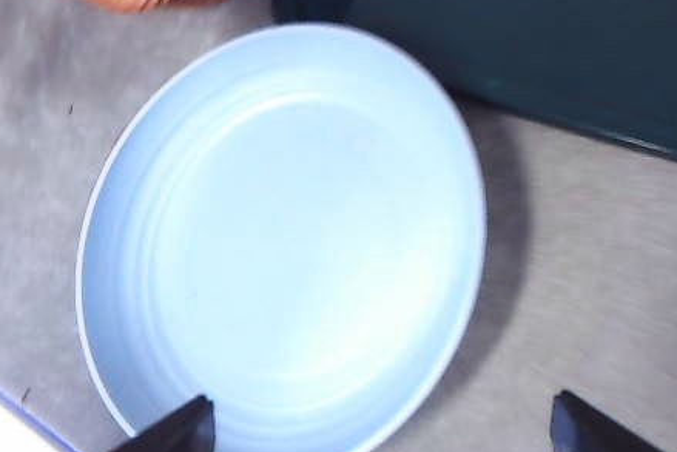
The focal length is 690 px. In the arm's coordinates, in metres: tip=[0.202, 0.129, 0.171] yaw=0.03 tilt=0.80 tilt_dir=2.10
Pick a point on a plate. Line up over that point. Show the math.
Plate: at (281, 252)
Where the gripper would land: (562, 443)
Offset right in the picture ≈ -0.120 m
Offset up in the picture ≈ 0.084 m
Picture right, in the arm's axes = (cos(yaw), sin(yaw)) = (cos(0.03), sin(0.03)) = (1.000, 0.030)
Picture up, in the arm's axes = (-sin(yaw), cos(yaw)) = (-0.030, 1.000)
Move = offset right × picture right + offset up × picture up = -0.120 × (1.000, 0.030) + 0.084 × (-0.030, 1.000) = (-0.123, 0.080) m
Goal = tip + move = (0.202, 0.129) + (-0.123, 0.080) = (0.079, 0.209) m
Distance to move = √((-0.123)² + 0.080²) = 0.147 m
Already lined up (within 0.02 m)? 0.147 ≥ 0.02, so no
